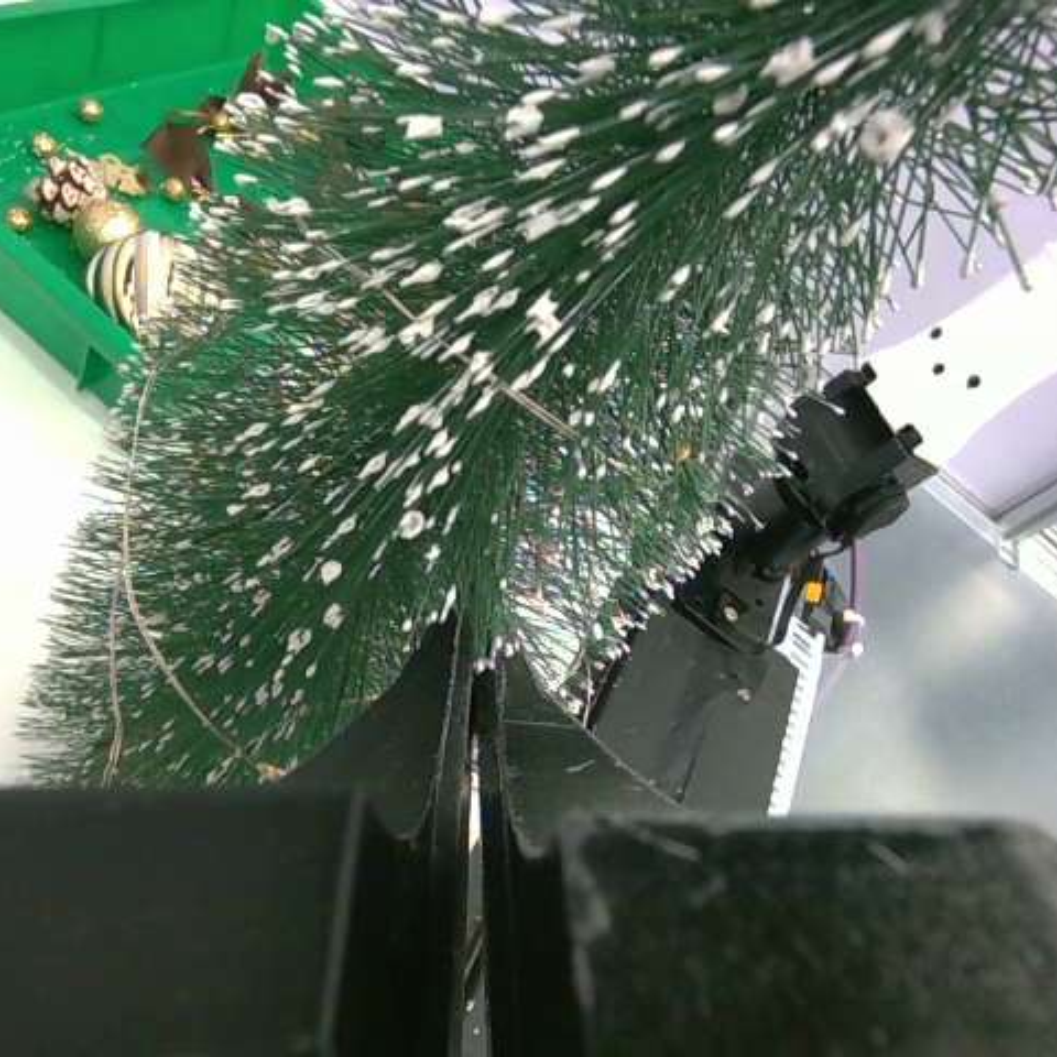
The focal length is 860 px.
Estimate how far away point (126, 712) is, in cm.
19.6
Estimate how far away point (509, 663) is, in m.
0.117
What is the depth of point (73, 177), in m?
0.460
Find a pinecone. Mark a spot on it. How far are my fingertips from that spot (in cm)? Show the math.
Where the fingertips would meet: pixel (472, 640), depth ≈ 14.9 cm
Pinecone: pixel (71, 186), depth ≈ 45.9 cm
Ahead = object depth - fingertip depth = 45.9 - 14.9 = 31.0 cm
Right of the fingertips ≈ -21.4 cm
Down from the fingertips ≈ -20.4 cm
Distance = √(ahead² + right² + down²) = √(31.0² + (-21.4)² + (-20.4)²) = 42.8 cm
